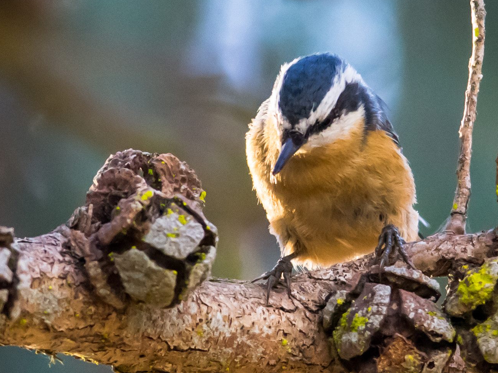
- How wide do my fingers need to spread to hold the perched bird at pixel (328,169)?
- 3.9 centimetres
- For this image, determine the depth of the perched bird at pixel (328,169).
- 22.6 centimetres
